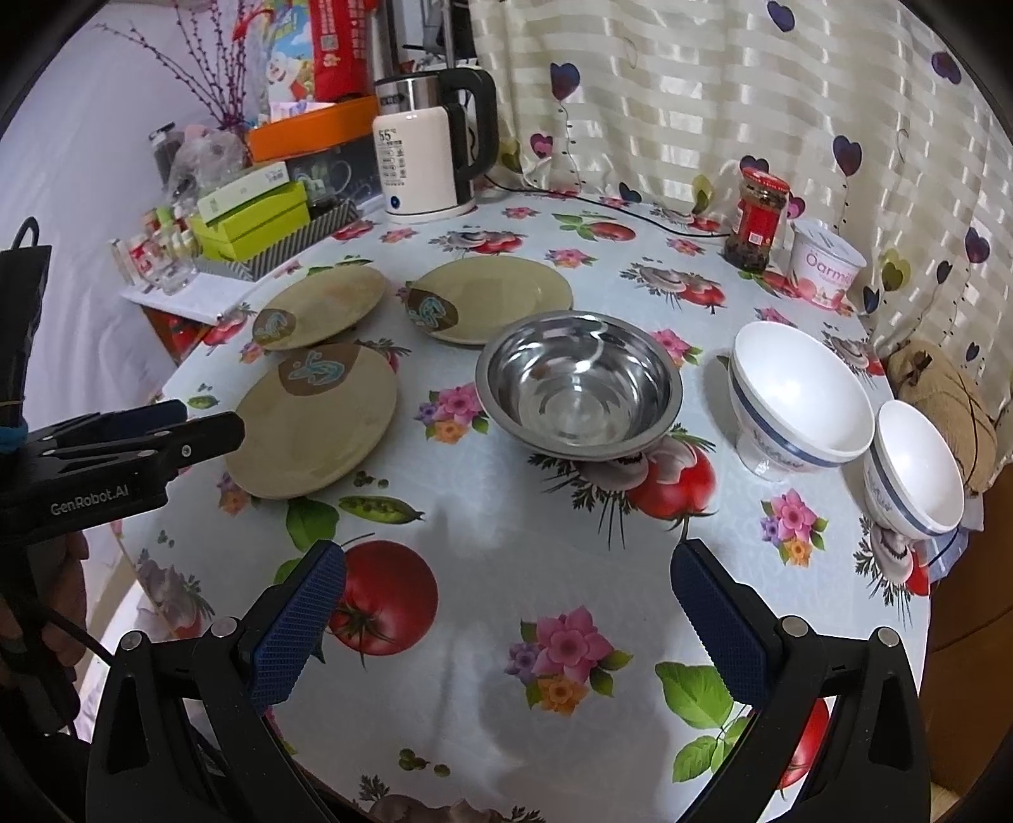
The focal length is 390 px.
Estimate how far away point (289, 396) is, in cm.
28.6
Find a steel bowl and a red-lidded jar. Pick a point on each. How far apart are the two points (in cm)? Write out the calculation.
Steel bowl: at (578, 384), depth ≈ 28.0 cm
Red-lidded jar: at (765, 192), depth ≈ 32.0 cm
Gap in the image plane ≈ 35.5 cm
Depth gap = 32.0 - 28.0 = 4.0 cm
Distance = sqrt(gap in the image plane^2 + depth gap^2) = sqrt(35.5^2 + 4.0^2) = 35.7 cm
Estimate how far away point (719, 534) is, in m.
0.202
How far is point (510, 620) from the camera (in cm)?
18.2
